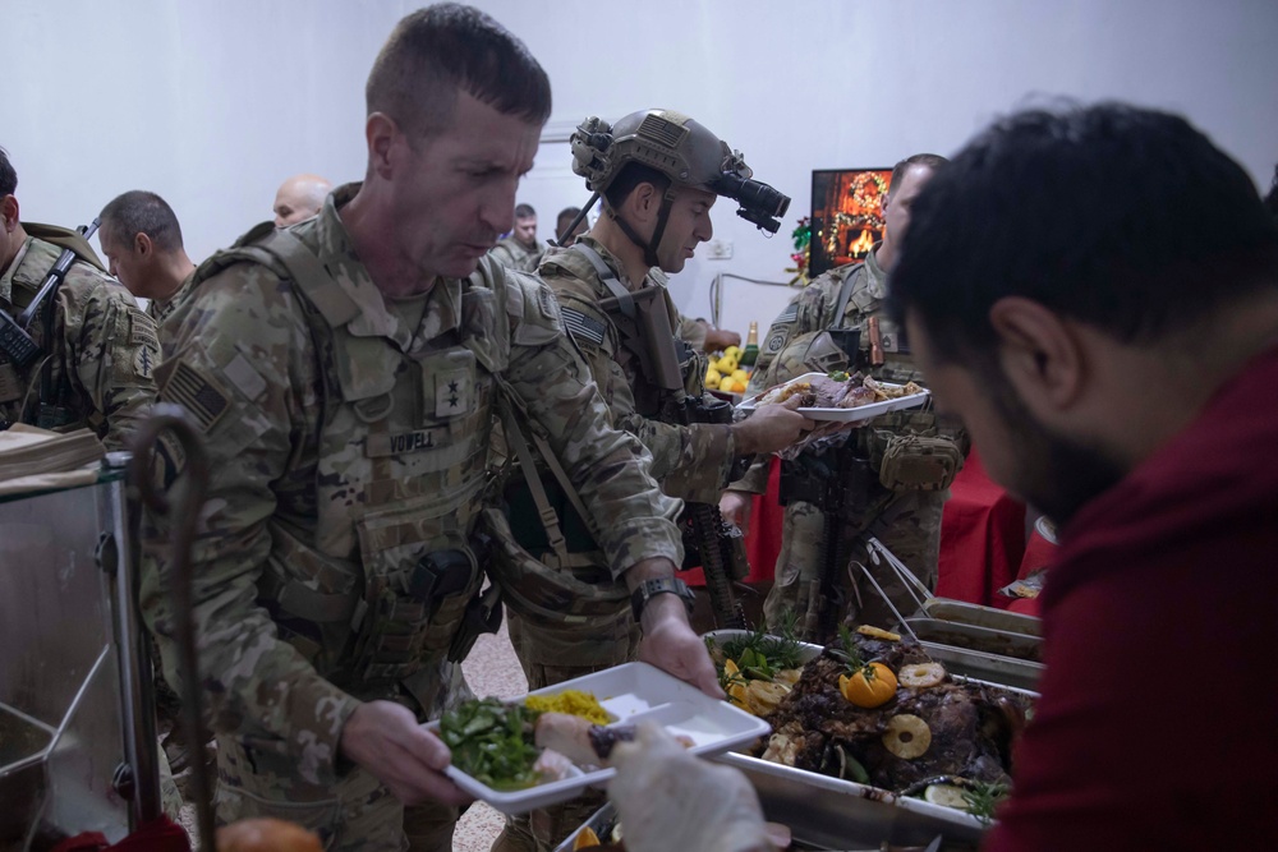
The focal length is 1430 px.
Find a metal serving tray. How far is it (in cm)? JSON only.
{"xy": [947, 658], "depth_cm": 184.3}
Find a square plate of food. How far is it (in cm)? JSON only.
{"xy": [579, 732], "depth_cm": 135.3}
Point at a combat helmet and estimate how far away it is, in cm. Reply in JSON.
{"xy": [674, 161], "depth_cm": 205.7}
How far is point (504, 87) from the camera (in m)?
1.430
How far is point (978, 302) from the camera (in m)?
1.073
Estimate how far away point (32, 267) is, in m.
2.247
